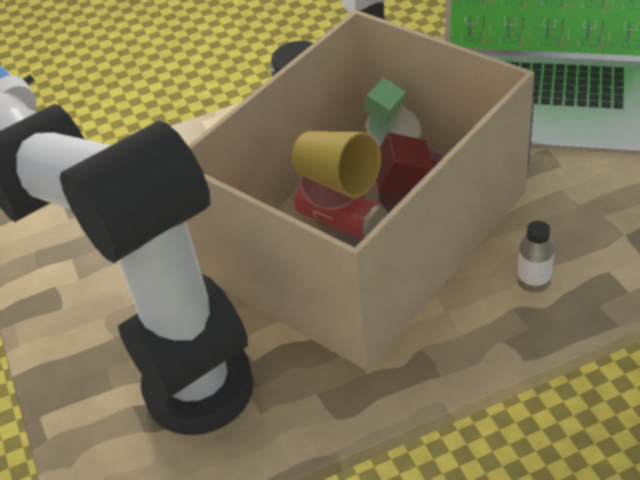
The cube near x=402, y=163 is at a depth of 4.5ft.
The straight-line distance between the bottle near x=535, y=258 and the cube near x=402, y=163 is 0.7ft.
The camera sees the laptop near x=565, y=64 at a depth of 5.5ft.
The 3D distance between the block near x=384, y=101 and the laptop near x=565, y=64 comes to 1.3ft.
